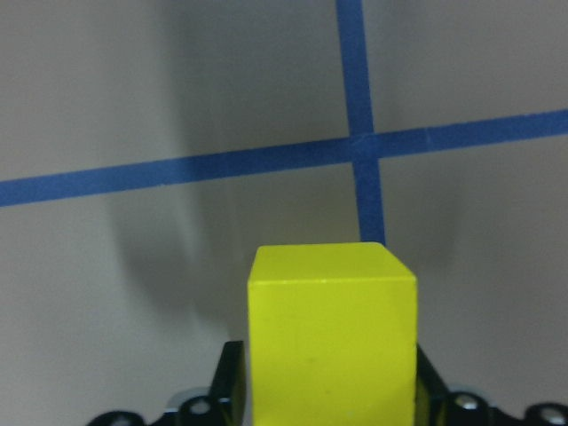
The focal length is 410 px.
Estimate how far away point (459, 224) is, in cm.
16.9
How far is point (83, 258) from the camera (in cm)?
16.7
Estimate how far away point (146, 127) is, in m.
0.161
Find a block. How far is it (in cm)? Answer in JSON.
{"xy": [332, 306], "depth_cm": 12.2}
